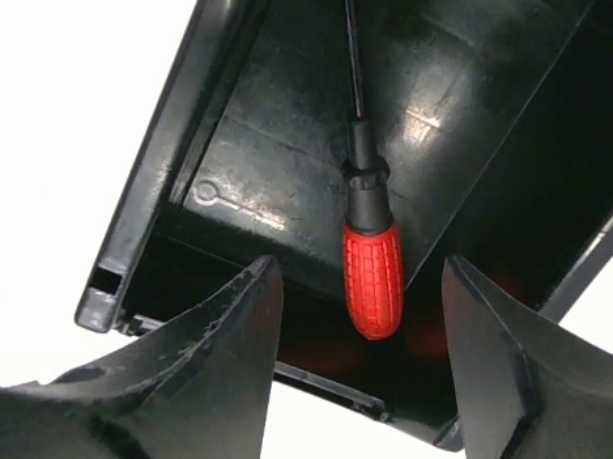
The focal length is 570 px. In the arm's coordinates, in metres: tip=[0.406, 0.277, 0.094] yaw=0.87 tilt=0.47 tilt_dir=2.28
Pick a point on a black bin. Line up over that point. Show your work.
Black bin: pixel (194, 77)
Spot straight below the gripper: (352, 187)
Offset right in the picture ~ -0.037 m
Offset up in the picture ~ 0.051 m
Picture right, in the arm's axes = (cos(yaw), sin(yaw)) = (cos(0.87), sin(0.87)) = (0.645, 0.764)
Picture up, in the arm's axes = (-sin(yaw), cos(yaw)) = (-0.764, 0.645)
Move = offset right * picture right + offset up * picture up = -0.037 * (0.645, 0.764) + 0.051 * (-0.764, 0.645) = (-0.063, 0.005) m
Goal = tip + move = (0.406, 0.277) + (-0.063, 0.005) = (0.343, 0.282) m
Length of the move = sqrt((-0.063)**2 + 0.005**2) = 0.063 m
Lined up before moving (within 0.02 m)? 0.063 >= 0.02, so no
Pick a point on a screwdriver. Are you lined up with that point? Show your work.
Screwdriver: pixel (373, 275)
Spot straight below the gripper: (352, 187)
Offset right in the picture ~ 0.006 m
Offset up in the picture ~ -0.032 m
Picture right, in the arm's axes = (cos(yaw), sin(yaw)) = (cos(0.87), sin(0.87)) = (0.645, 0.764)
Picture up, in the arm's axes = (-sin(yaw), cos(yaw)) = (-0.764, 0.645)
Move = offset right * picture right + offset up * picture up = 0.006 * (0.645, 0.764) + (-0.032) * (-0.764, 0.645) = (0.028, -0.016) m
Goal = tip + move = (0.406, 0.277) + (0.028, -0.016) = (0.434, 0.261) m
Length of the move = sqrt(0.028**2 + (-0.016)**2) = 0.032 m
Lined up (within 0.02 m)? 0.032 >= 0.02, so no
